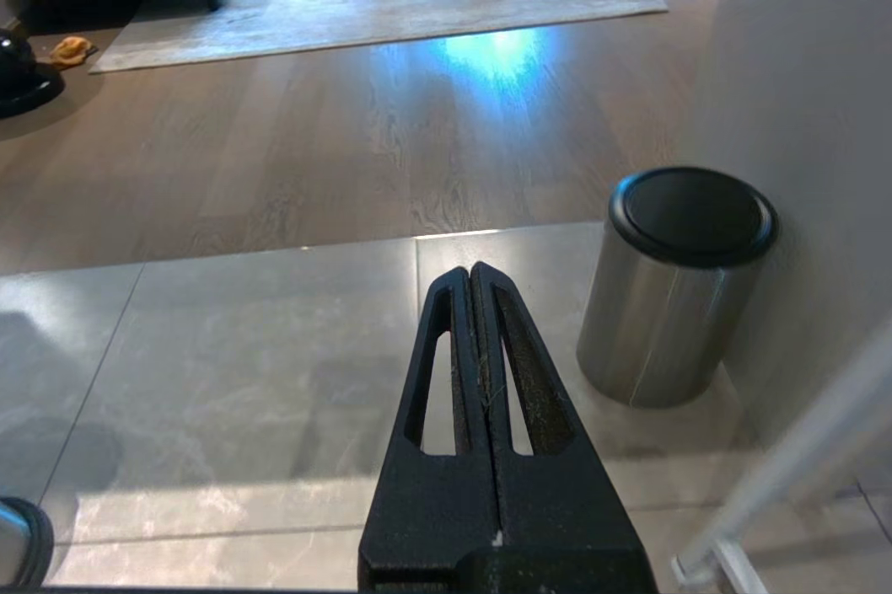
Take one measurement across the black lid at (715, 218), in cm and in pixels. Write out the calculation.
True size ≈ 19.7 cm
Edges: (610, 209), (776, 224)
Size in the image = √((776 - 610)² + (224 - 209)²) = 167 px
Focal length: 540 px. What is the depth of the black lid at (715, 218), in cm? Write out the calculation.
Depth = focal length × true size / size in the image = 540 × 19.7 / 167 = 63.7 cm
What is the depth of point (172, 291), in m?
1.079
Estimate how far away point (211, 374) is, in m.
0.941
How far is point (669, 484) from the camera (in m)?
0.753
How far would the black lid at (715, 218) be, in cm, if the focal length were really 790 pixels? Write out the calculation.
Depth = focal length × true size / size in the image = 790 × 19.7 / 167 = 93.2 cm
